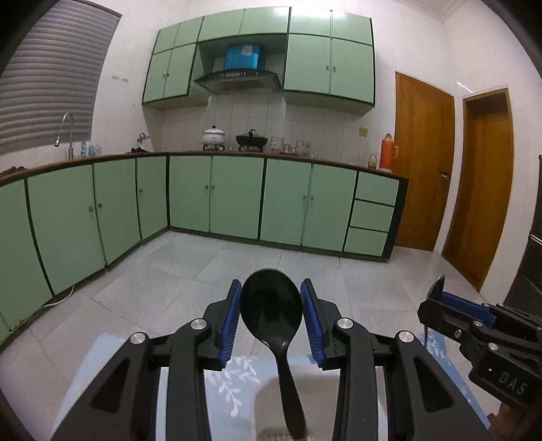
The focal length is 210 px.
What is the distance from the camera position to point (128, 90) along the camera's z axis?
53.78 inches

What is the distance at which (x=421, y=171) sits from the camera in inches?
71.40

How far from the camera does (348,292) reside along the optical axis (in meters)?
1.250

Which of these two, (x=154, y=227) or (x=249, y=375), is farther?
(x=154, y=227)

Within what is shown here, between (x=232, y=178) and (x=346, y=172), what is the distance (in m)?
0.907

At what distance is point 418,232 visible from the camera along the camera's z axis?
2.042m

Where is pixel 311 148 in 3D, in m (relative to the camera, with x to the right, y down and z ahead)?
(0.405, -0.834, 1.959)

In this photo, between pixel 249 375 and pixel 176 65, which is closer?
pixel 249 375

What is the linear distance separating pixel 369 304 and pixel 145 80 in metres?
2.946

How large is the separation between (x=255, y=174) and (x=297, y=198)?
38.7cm

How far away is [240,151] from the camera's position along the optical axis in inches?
64.30

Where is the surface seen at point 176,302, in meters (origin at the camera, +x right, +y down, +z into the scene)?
(-0.521, 0.392, 1.003)

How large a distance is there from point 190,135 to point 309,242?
1.780m

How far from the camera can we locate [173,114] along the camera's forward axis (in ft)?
6.696

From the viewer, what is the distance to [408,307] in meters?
1.085

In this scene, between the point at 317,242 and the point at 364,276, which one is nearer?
the point at 364,276

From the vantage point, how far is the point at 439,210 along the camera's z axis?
1.905m

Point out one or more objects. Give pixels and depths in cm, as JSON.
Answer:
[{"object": "white utensil holder", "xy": [268, 400], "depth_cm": 18.1}]
